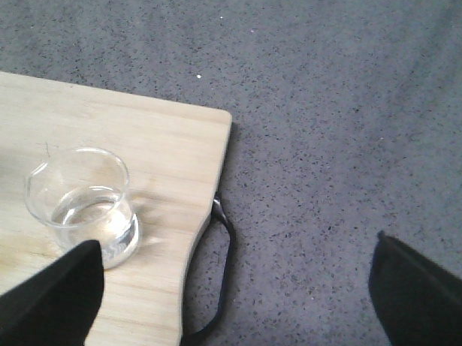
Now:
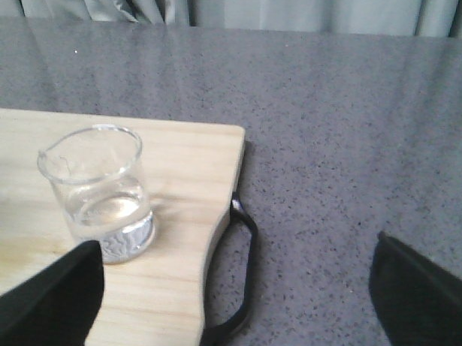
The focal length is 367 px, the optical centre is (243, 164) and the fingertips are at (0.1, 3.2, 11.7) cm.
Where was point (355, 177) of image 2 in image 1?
[333, 175]
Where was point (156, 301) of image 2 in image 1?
[139, 312]
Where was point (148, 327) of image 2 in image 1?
[131, 338]
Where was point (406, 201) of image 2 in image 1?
[376, 206]
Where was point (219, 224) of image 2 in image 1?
[200, 229]
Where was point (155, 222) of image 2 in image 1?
[139, 226]
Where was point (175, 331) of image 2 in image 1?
[155, 343]
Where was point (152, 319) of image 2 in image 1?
[136, 330]
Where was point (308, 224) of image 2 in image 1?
[283, 225]
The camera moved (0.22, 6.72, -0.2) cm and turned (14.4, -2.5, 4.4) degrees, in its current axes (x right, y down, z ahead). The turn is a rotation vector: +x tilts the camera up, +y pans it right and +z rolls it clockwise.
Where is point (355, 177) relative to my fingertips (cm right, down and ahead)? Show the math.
Match in image 1: (333, 175)
Lens distortion: small
With the camera's turn undone = (333, 175) rotated by (-14.4, 2.5, -4.4) degrees = (358, 263)
Disparity in y = 263 - 177 = 86 px
Pixels from centre = 263 - 164 = 99 px
Depth = (focal length × move down - pixels from centre × move ahead) / disparity = (367 × 6.72 - 99 × (-0.2)) / 86 = (2466.24 - (-19.8)) / 86 = 2486.04 / 86 = 28.9 cm
Right of the camera = (x - centre x) × depth / focal length = (355 - 243) × 28.9 / 367 = 8.8 cm
Down from the camera = (y - centre y) × depth / focal length = (177 - 164) × 28.9 / 367 = 1.0 cm
Offset = (right, down, depth) - fingertips = (8.8, 1.0, 28.9) - (0.1, 3.2, 11.7) = (8.7, -2.2, 17.2) cm
Would closing now pinch that exact spot? no
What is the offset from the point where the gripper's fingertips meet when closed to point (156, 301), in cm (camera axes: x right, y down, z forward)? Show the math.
Match in image 1: (139, 312)
Lens distortion: small
With the camera's turn undone = (139, 312) rotated by (-14.4, 2.5, -4.4) degrees = (159, 440)
Disparity in y = 440 - 301 = 139 px
Pixels from centre = 440 - 164 = 276 px
Depth = (focal length × move down - pixels from centre × move ahead) / disparity = (367 × 6.72 - 276 × (-0.2)) / 139 = (2466.24 - (-55.2)) / 139 = 2521.44 / 139 = 18.1 cm
Right of the camera = (x - centre x) × depth / focal length = (156 - 243) × 18.1 / 367 = -4.3 cm
Down from the camera = (y - centre y) × depth / focal length = (301 - 164) × 18.1 / 367 = 6.8 cm
Offset = (right, down, depth) - fingertips = (-4.3, 6.8, 18.1) - (0.1, 3.2, 11.7) = (-4.4, 3.6, 6.4) cm
Would closing now pinch that exact spot? no
